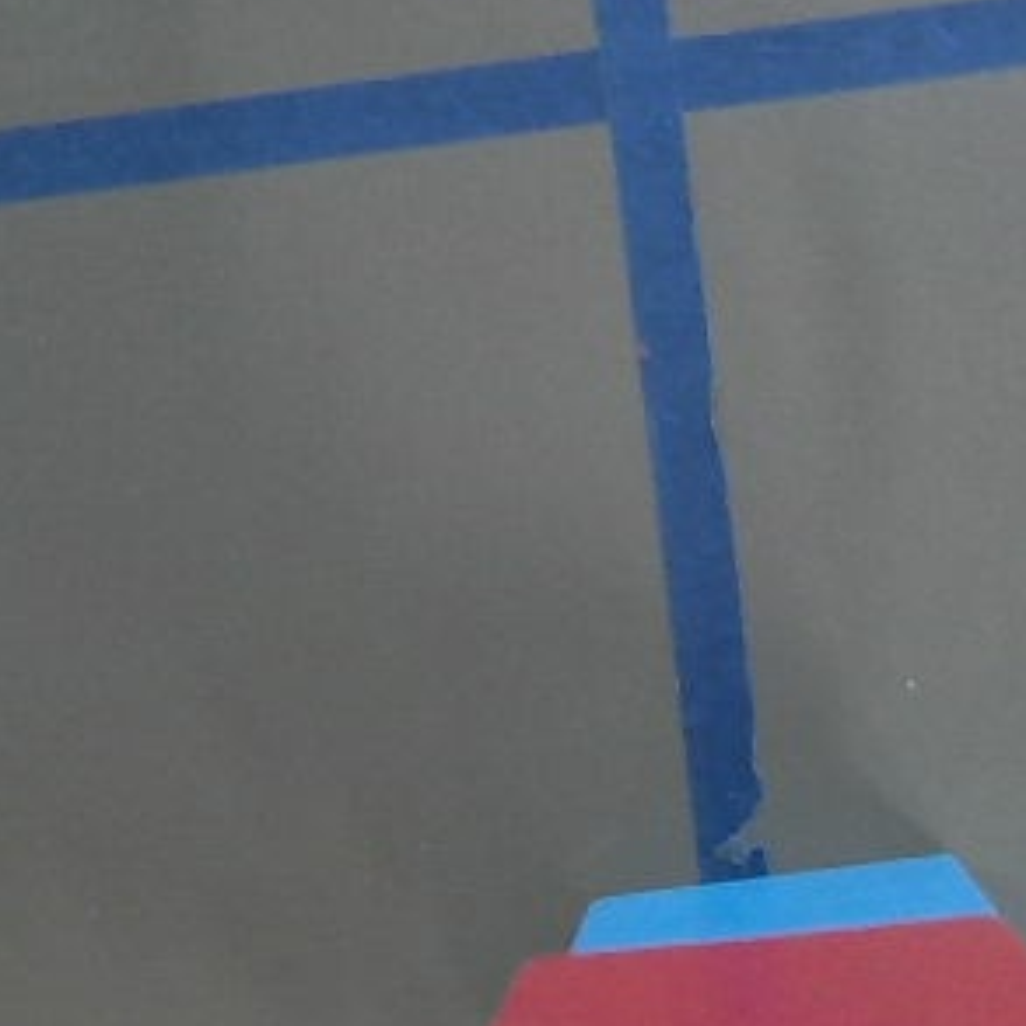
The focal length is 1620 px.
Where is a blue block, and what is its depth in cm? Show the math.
Location: (915, 891)
Endpoints: (583, 923), (974, 884)
Span in pixels = √((974 − 583)² + (923 − 884)²) = 393 px
True span ≈ 4.7 cm
Depth = focal length × true span ÷ span in pixels = 1620 × 4.7 ÷ 393 = 19.4 cm
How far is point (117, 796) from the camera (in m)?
0.220
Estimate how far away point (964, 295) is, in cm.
21.7
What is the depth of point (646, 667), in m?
0.218
